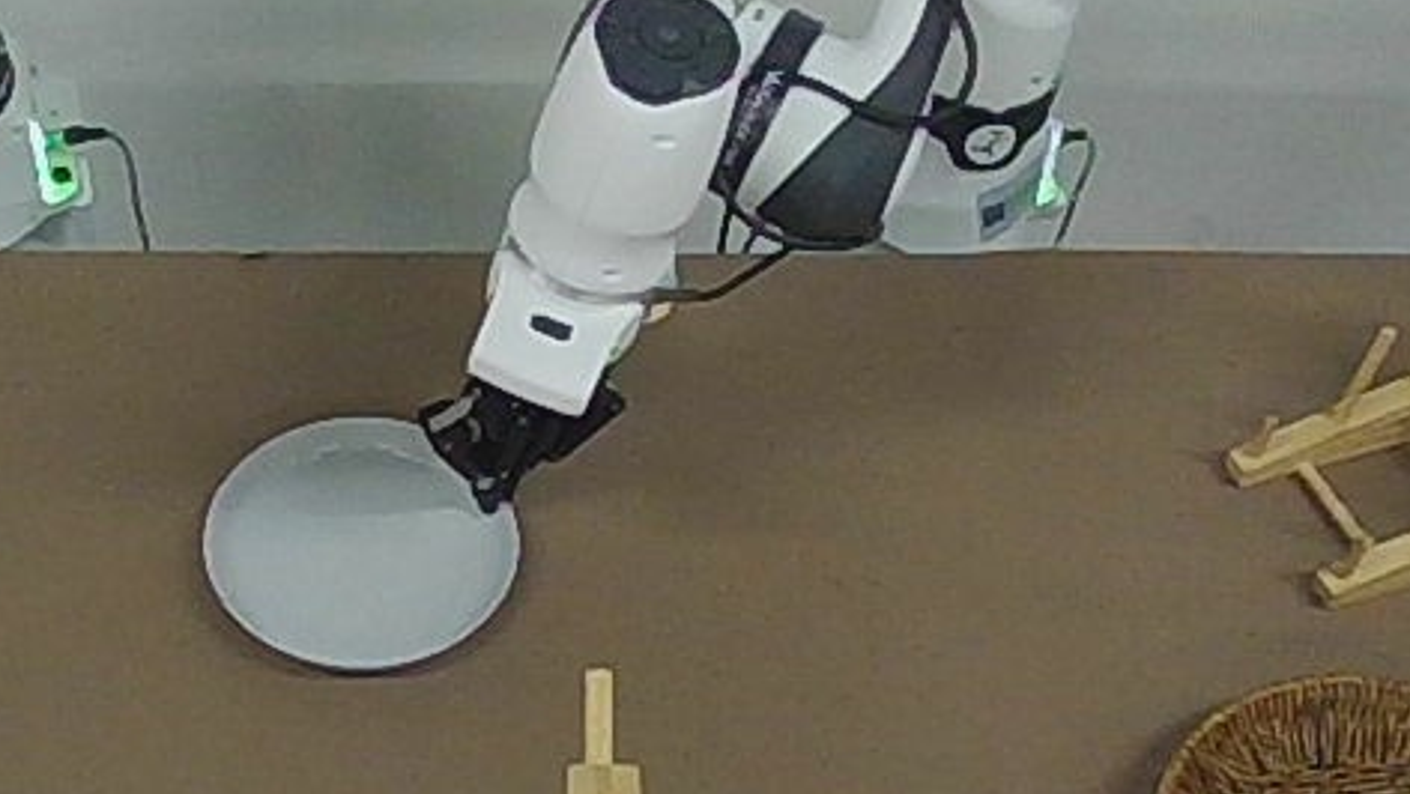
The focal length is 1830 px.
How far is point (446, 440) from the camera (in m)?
1.03
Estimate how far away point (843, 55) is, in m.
0.92
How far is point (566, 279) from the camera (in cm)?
91.8
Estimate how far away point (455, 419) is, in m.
1.03
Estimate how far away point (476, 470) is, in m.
1.07
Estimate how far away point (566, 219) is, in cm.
89.4
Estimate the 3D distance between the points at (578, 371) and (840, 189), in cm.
15.8
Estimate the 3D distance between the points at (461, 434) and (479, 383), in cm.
3.6
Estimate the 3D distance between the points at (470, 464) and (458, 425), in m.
0.04
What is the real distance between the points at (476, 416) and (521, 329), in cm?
11.1
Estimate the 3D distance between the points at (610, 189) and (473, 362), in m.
0.11
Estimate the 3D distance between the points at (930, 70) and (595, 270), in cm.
19.3
